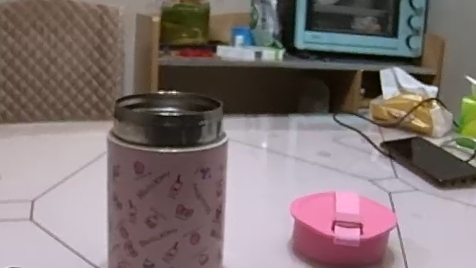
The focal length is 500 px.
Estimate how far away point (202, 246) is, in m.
0.33
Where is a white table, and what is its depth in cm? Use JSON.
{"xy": [445, 246], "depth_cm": 40.9}
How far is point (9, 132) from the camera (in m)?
0.71
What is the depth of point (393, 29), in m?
1.38
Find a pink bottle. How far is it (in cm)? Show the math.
Location: (167, 195)
Edge pixels: (106, 194), (225, 196)
Size in pixels = sqrt((225 - 106)^2 + (196 - 194)^2) = 119 px
Physical size ≈ 7.8 cm
Distance = focal length * physical size / size in pixels = 500 * 7.8 / 119 = 32.8 cm
